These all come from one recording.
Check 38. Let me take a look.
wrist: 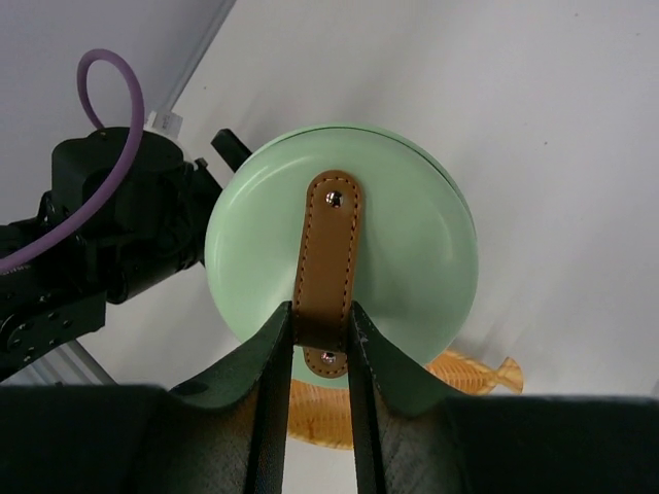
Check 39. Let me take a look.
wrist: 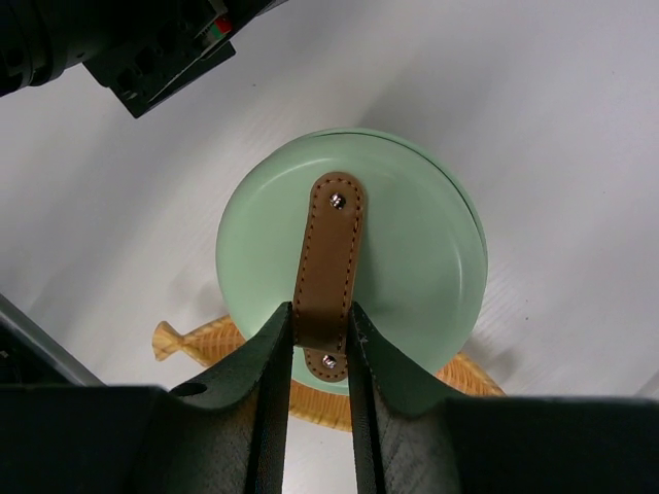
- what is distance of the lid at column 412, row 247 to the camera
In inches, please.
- 5.7 inches
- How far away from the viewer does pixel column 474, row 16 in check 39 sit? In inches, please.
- 10.8 inches
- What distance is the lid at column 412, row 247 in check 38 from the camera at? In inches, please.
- 5.8 inches
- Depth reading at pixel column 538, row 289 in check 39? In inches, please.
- 12.1 inches
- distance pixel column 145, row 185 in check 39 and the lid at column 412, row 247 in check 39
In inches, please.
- 10.5 inches
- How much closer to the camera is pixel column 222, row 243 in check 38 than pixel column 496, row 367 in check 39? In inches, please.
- 6.6 inches
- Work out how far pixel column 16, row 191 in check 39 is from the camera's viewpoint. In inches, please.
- 13.8 inches
